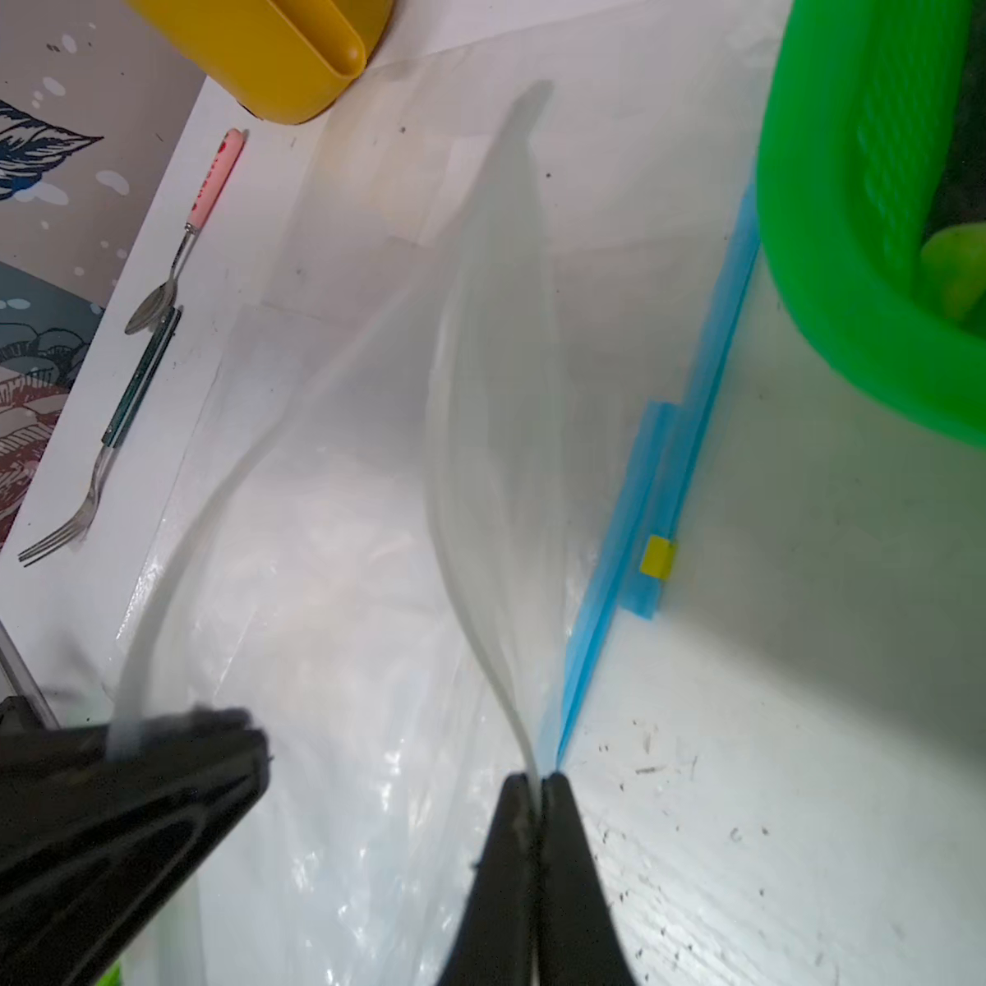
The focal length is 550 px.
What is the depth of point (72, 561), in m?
0.440
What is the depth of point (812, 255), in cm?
11.4
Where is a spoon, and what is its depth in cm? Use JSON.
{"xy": [158, 302], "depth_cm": 45.9}
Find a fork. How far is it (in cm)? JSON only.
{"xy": [76, 525], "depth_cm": 44.5}
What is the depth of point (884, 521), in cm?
18.0
